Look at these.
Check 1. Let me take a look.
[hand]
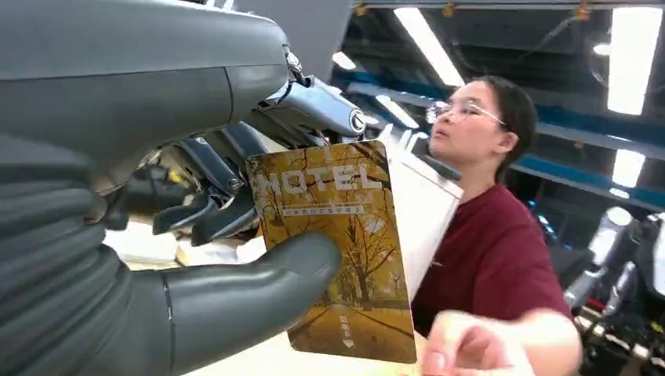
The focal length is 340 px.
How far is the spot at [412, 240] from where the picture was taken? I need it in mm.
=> approx. 505 millimetres
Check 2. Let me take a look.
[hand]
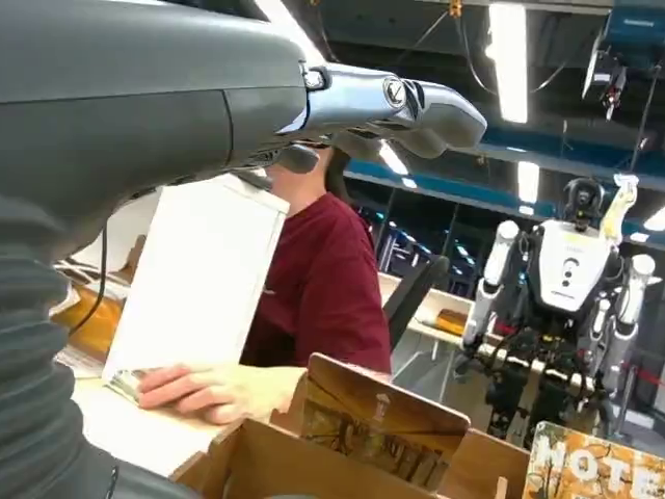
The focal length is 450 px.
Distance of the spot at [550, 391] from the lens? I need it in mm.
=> approx. 1781 millimetres
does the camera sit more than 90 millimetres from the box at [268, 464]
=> yes
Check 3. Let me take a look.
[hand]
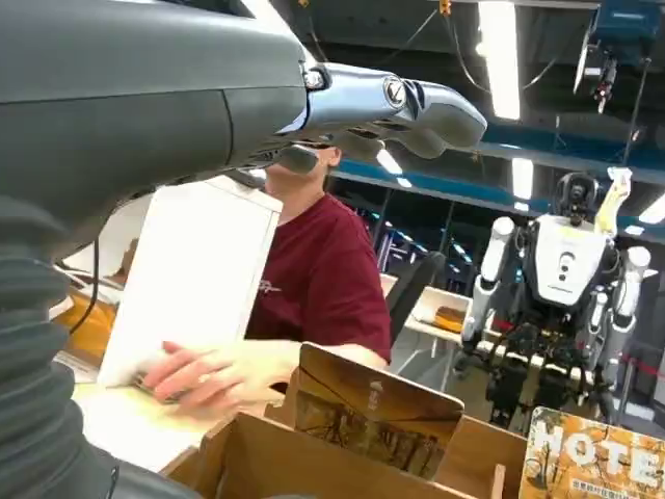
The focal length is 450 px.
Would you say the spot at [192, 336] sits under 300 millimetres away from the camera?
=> no
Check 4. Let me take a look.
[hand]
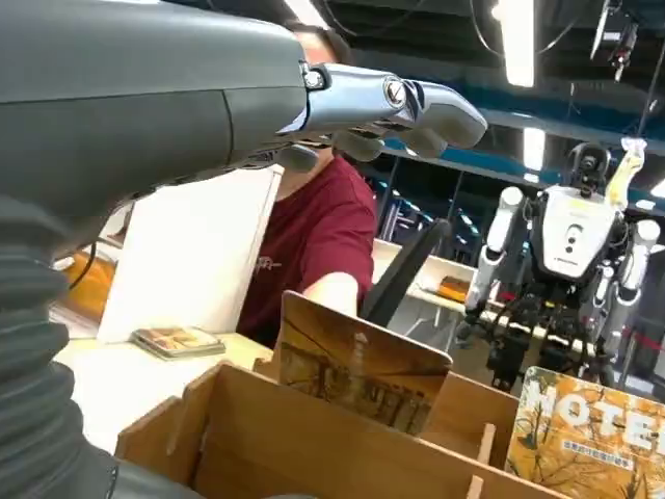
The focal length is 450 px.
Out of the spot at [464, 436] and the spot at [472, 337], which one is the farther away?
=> the spot at [472, 337]
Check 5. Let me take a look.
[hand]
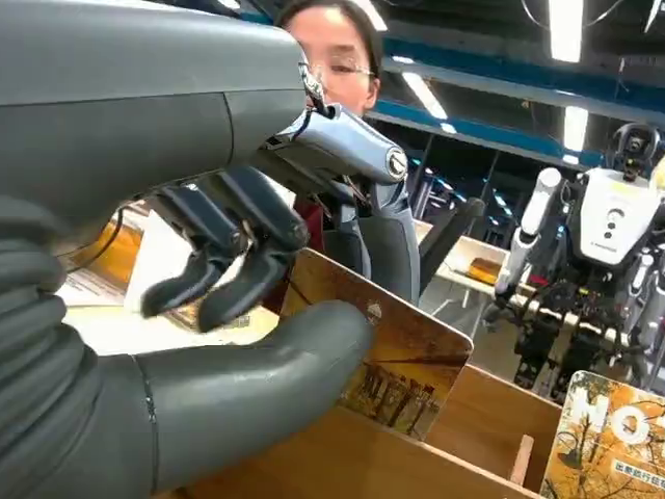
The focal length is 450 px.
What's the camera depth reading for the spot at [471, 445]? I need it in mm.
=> approx. 141 millimetres
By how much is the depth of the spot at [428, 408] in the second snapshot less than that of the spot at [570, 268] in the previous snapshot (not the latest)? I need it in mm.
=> 1628 millimetres
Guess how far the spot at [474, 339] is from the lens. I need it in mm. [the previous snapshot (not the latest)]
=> approx. 1961 millimetres
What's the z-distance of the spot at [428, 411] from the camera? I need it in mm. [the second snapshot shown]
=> approx. 127 millimetres
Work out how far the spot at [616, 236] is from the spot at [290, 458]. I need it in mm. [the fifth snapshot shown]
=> approx. 1911 millimetres
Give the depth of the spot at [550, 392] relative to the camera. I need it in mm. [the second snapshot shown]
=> approx. 1781 millimetres
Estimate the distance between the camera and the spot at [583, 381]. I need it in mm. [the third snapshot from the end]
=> approx. 1764 millimetres
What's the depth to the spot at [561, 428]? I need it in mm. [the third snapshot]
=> approx. 149 millimetres
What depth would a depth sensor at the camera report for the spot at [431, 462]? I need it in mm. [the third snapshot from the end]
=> approx. 138 millimetres
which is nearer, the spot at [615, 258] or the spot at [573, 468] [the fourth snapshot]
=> the spot at [573, 468]
